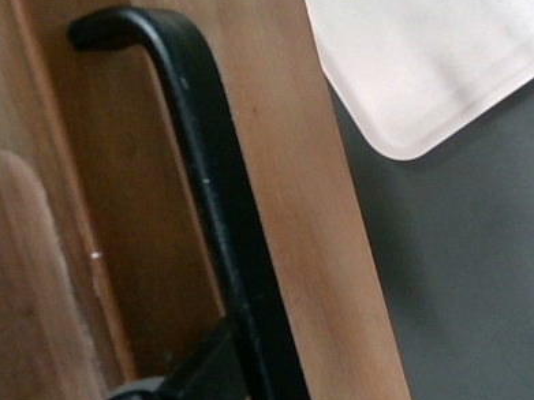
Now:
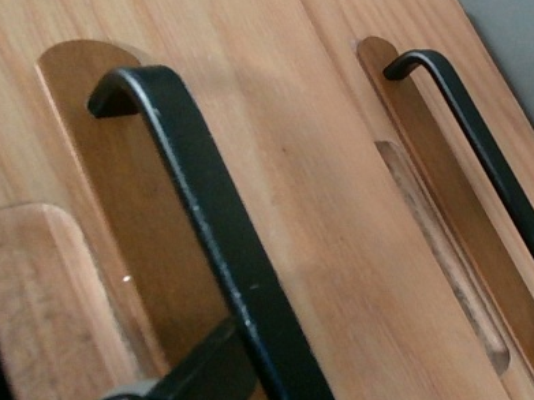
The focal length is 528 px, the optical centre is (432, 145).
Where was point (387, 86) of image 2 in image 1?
hidden
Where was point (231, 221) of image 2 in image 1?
moved
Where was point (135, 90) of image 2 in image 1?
moved
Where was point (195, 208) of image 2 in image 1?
moved
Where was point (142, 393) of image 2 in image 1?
on the gripper
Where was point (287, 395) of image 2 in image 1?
on the gripper
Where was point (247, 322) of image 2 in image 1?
on the gripper
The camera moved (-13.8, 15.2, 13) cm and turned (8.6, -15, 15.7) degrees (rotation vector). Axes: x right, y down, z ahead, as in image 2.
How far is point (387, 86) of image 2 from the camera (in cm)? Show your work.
Match in image 1: hidden, so can't triangulate
Depth by eye ≈ 27.0 cm
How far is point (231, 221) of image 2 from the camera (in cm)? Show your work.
Match in image 1: it moved, so can't triangulate
Depth by eye ≈ 12.8 cm
